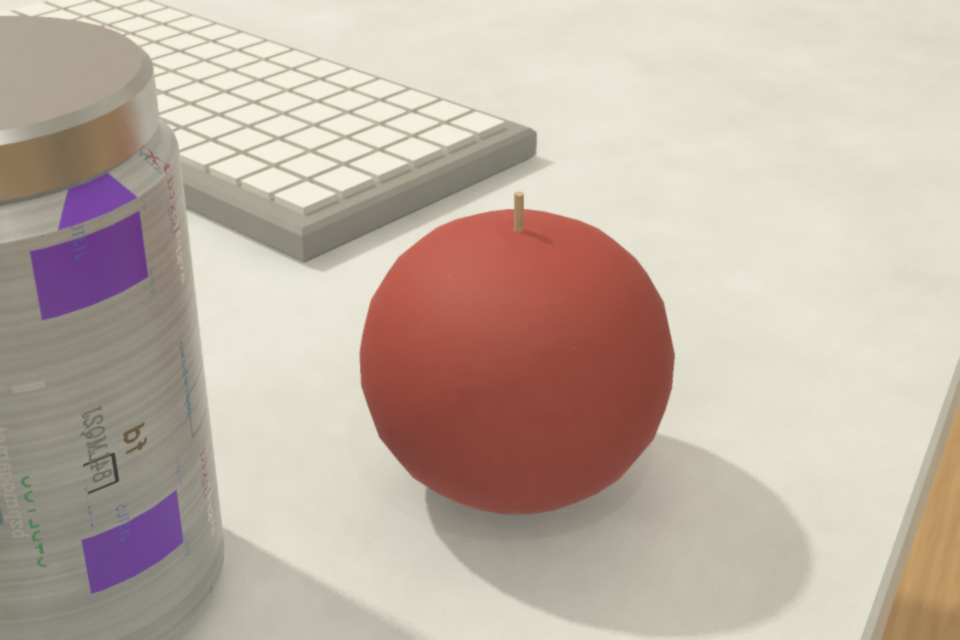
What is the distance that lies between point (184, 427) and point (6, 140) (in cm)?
8.3

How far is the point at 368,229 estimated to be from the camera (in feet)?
1.72

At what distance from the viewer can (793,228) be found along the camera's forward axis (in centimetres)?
53.2

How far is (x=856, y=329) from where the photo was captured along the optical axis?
0.47 m

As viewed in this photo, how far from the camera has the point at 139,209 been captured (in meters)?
0.28

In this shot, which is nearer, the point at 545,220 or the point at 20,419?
the point at 20,419

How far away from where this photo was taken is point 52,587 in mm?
305

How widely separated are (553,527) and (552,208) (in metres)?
0.20

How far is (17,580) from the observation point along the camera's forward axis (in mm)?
302

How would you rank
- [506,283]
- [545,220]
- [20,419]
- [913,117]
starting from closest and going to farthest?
1. [20,419]
2. [506,283]
3. [545,220]
4. [913,117]

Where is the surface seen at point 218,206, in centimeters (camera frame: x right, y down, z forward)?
(-9.8, -4.3, 52.8)

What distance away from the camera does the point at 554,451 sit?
0.34 meters

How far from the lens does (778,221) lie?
0.54 meters

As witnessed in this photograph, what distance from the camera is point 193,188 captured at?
535 millimetres

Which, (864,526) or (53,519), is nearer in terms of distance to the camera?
(53,519)

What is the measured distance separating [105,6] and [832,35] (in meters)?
0.37

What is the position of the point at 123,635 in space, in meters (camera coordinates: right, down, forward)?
(-0.081, 0.072, 0.320)

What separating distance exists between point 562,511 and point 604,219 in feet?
0.60

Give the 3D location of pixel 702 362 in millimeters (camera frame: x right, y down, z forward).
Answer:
(71, 14, 449)

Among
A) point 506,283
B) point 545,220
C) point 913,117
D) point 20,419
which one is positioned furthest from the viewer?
point 913,117

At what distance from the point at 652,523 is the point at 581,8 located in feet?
1.47

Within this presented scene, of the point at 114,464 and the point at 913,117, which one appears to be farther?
the point at 913,117

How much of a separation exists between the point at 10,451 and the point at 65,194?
0.181 ft
